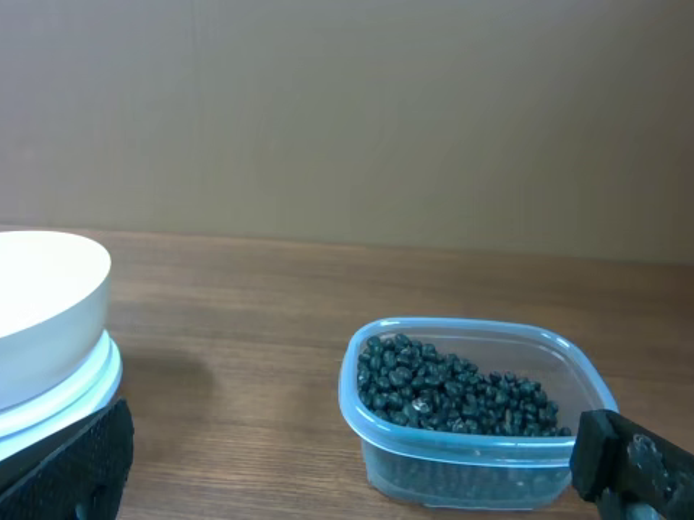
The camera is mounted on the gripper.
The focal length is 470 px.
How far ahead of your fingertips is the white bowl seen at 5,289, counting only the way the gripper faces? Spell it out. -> twenty-five centimetres
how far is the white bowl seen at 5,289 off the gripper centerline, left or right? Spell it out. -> left twenty-eight centimetres
